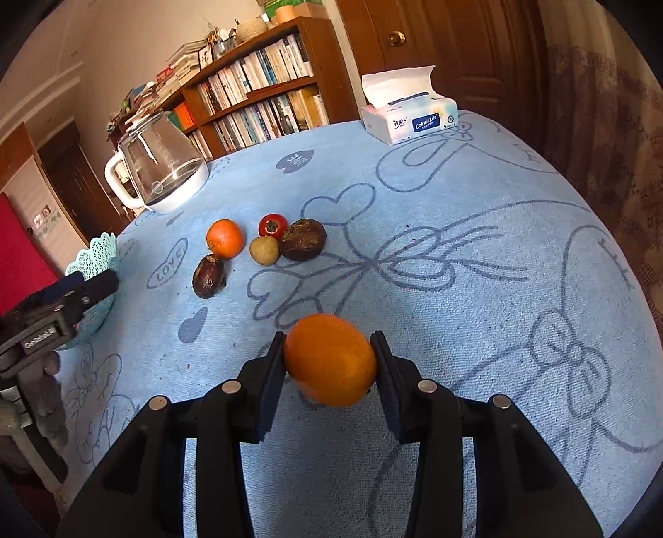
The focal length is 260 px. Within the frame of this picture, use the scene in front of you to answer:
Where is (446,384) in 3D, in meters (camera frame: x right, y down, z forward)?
(0.062, 0.060, 0.117)

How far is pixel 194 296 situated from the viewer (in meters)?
0.222

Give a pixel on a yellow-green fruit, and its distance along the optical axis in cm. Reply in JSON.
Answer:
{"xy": [264, 249], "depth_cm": 20.7}

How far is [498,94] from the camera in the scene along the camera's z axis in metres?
0.645

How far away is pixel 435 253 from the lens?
0.176 m

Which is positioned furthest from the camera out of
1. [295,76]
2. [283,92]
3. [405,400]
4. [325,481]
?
[283,92]

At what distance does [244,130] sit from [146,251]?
1.102 m

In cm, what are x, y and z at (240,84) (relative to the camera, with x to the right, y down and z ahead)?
(-43.0, -90.5, 92.5)

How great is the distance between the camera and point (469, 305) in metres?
0.143

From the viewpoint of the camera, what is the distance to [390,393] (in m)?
0.080

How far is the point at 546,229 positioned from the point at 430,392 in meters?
0.188

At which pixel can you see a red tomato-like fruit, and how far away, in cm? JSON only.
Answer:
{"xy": [272, 226], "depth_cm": 22.1}

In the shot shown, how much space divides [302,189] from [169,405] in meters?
0.267

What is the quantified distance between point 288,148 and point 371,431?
43.2cm

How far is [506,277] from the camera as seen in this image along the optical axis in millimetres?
145

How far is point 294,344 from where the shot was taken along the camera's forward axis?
10.5 cm

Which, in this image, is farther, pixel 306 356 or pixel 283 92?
pixel 283 92

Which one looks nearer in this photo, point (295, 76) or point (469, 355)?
point (469, 355)

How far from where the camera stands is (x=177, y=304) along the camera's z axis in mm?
223

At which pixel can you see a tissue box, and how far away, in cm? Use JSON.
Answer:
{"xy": [408, 118], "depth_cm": 29.0}
